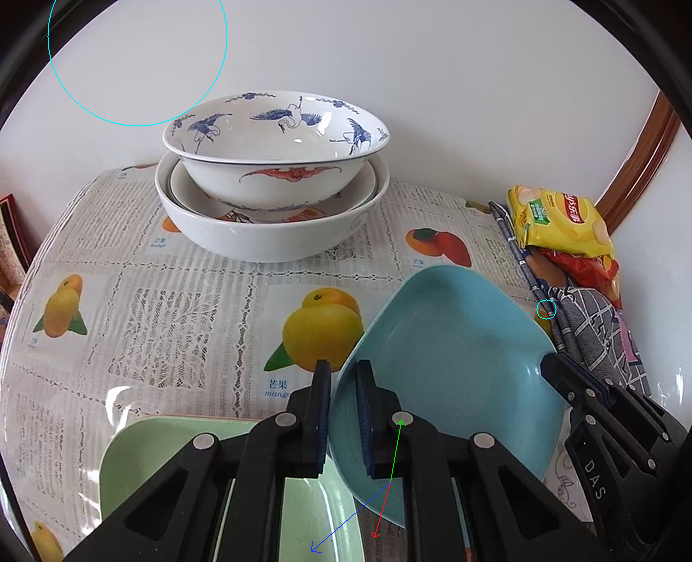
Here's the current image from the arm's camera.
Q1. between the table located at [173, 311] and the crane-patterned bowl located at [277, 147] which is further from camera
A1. crane-patterned bowl

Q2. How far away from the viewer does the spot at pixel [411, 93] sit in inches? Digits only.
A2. 9.5

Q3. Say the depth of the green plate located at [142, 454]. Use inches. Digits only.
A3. 4.0

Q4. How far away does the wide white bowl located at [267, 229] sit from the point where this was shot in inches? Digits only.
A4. 5.6

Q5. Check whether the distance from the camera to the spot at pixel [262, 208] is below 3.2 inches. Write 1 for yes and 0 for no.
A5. 0

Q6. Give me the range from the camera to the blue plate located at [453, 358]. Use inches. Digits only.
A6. 5.8

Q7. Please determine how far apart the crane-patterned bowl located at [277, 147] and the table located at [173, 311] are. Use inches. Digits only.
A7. 7.4

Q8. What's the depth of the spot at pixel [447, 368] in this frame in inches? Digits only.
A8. 5.6

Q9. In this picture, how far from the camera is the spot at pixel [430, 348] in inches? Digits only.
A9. 5.7

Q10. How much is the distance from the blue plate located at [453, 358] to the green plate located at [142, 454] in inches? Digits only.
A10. 7.6

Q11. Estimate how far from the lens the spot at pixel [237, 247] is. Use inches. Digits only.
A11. 6.4

